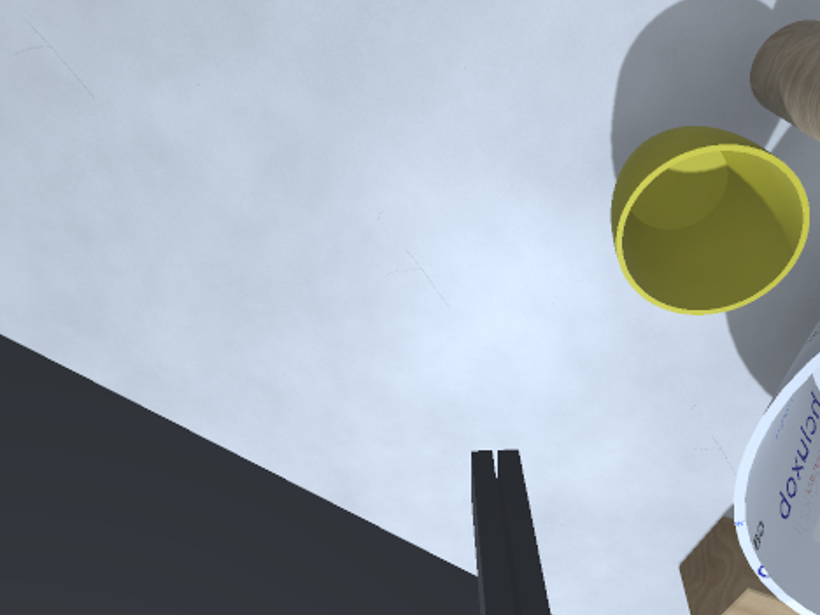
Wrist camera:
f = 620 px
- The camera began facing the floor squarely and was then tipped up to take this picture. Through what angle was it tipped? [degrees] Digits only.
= 31
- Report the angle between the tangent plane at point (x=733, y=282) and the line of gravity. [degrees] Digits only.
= 2
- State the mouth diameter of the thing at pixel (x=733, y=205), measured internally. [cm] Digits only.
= 5.2
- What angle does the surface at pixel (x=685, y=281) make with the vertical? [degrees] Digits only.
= 5
